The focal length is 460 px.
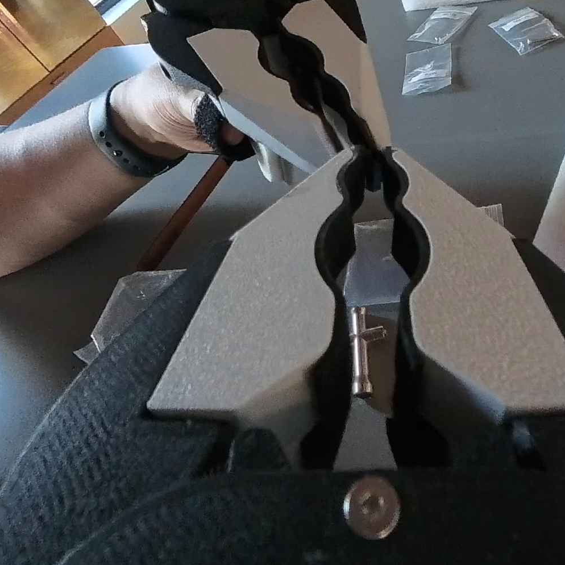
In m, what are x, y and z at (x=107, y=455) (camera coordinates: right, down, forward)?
(-0.021, 0.020, 0.071)

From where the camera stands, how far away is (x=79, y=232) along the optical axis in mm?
390

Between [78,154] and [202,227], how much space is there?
0.302 feet

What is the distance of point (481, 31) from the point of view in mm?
336

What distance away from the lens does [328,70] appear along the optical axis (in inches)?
6.49

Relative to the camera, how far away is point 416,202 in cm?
10.0

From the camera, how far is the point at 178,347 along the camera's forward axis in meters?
0.082

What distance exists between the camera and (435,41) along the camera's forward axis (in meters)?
0.352

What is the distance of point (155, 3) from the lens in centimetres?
20.1

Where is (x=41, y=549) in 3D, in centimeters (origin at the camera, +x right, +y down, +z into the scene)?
(-2.5, 2.7, 6.4)

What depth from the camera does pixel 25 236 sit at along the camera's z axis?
0.382 m

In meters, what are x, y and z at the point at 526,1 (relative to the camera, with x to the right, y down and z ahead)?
(0.215, -0.250, 0.332)

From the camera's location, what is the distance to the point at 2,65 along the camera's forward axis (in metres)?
2.524
